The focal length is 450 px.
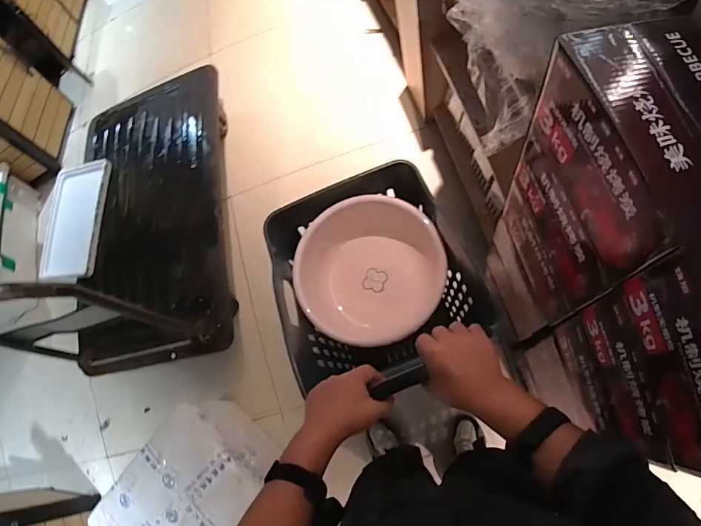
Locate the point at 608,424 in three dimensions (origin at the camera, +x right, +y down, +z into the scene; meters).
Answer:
(0.400, 0.252, 0.593)

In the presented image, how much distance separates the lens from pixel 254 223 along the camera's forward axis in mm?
1575

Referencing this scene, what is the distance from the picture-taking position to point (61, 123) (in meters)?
1.777

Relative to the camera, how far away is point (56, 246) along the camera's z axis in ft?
4.573

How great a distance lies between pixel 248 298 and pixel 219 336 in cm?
28.1

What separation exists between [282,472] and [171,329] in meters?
0.835

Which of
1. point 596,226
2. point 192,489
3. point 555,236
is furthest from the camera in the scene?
point 192,489

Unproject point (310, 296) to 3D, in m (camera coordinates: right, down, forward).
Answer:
(-0.093, 0.077, 1.044)

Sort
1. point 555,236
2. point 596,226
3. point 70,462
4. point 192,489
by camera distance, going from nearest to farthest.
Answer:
point 596,226, point 555,236, point 192,489, point 70,462

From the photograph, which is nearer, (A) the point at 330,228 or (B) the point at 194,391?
(A) the point at 330,228

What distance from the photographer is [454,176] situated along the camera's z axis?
56.63 inches

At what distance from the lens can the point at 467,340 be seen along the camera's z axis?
528 millimetres

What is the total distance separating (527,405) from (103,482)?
5.260 ft

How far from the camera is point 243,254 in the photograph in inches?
61.09

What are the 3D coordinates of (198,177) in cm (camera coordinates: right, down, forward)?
(-49.9, -28.0, 141.2)

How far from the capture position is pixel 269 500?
41.6 centimetres

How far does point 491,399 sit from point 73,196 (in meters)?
1.594

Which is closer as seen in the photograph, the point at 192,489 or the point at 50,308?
the point at 192,489

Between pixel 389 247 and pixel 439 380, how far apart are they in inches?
23.26

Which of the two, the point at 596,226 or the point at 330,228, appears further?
the point at 330,228

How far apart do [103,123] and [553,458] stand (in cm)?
182.9

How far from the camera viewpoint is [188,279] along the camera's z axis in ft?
4.335

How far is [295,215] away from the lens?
3.526 ft
